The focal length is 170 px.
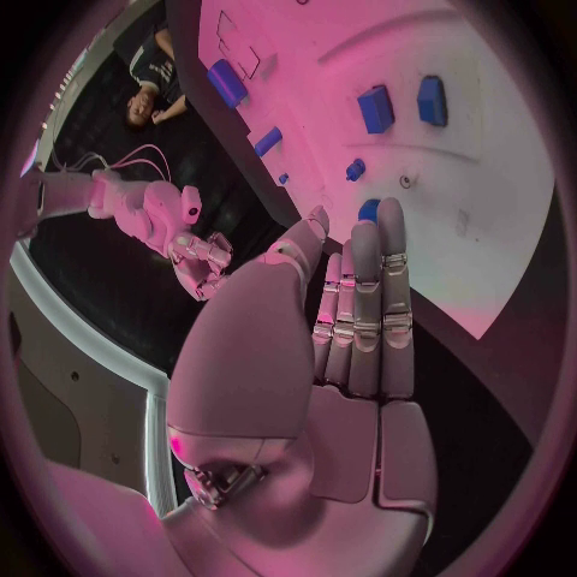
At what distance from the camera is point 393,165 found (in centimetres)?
10.3

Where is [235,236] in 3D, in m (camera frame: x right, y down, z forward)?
(-0.439, -0.336, 1.226)

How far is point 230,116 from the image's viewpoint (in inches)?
10.39

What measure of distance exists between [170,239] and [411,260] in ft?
1.260

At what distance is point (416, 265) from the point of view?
15.4 cm

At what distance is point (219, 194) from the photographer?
1015 millimetres

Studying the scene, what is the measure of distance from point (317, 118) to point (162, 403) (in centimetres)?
245.7

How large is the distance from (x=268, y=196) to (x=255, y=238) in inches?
32.23

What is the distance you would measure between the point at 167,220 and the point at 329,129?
0.290 m

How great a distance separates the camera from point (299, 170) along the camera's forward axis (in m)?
0.220

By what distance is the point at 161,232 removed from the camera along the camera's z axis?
0.830 ft

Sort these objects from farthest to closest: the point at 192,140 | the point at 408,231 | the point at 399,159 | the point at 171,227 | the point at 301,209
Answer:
the point at 192,140
the point at 301,209
the point at 171,227
the point at 408,231
the point at 399,159

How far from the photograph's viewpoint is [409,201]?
0.113 metres

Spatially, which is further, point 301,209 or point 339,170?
point 301,209

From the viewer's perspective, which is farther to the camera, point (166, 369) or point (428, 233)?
point (166, 369)

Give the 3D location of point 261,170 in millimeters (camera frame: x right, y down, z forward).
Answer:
(-76, -250, 381)

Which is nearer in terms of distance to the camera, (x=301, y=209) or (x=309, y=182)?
(x=309, y=182)

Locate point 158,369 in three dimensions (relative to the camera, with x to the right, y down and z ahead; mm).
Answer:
(-1808, 886, 1687)

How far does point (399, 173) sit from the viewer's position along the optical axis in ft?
0.340

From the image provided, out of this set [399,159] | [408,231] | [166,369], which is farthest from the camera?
[166,369]

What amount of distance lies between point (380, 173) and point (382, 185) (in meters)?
0.011

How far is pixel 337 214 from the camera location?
0.794 ft

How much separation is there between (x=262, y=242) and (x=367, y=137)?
3.867 ft
